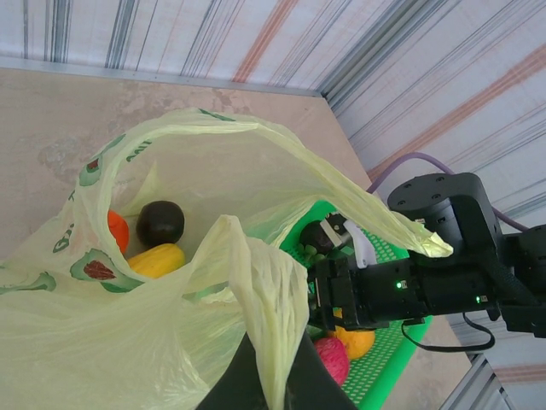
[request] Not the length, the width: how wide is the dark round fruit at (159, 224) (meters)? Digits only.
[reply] 0.057
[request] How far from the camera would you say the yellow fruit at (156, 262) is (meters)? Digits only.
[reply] 0.378
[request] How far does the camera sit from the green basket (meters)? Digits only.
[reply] 0.442
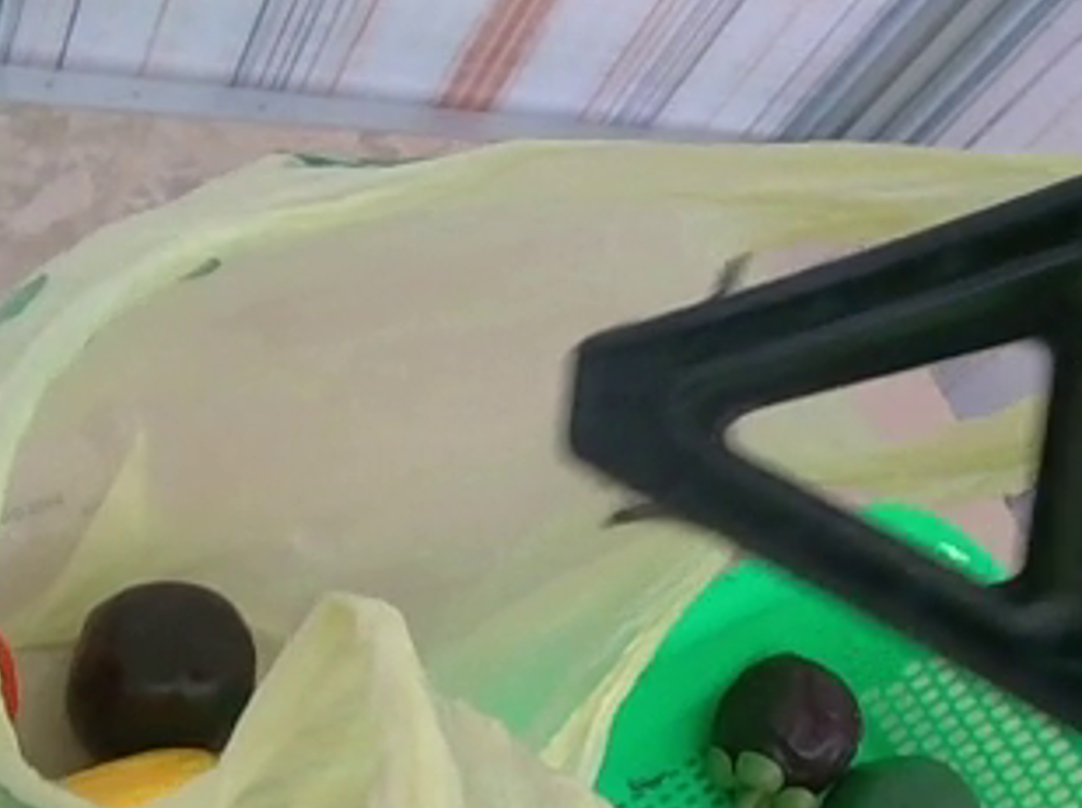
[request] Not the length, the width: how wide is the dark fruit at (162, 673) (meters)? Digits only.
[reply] 0.057
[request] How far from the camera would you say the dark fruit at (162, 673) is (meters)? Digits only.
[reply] 0.417
